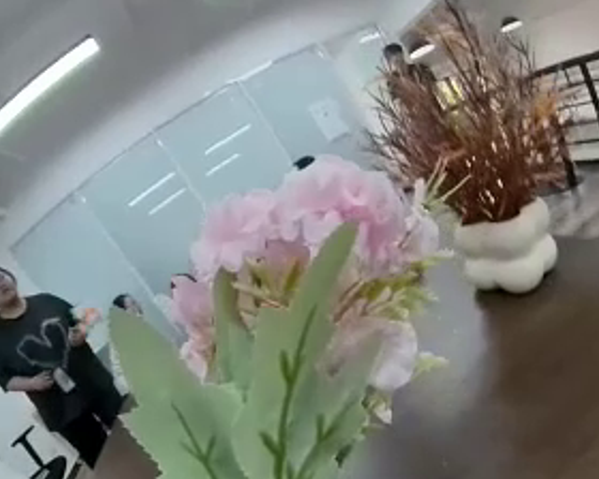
How far away does the surface at [157, 279] sit from the point where this was shot?
Options: 821 mm | 3411 mm | 1673 mm | 6953 mm
Answer: 3411 mm
What's the depth to the surface at [531, 398]?
Options: 191 mm | 125 mm
Answer: 191 mm
Looking at this photo, would you say the surface at [475, 343] is nearer to the camera than the surface at [159, 165]?
Options: Yes | No
Answer: Yes
Depth estimate for the surface at [505, 422], please.
Options: 183 mm | 344 mm
Answer: 183 mm
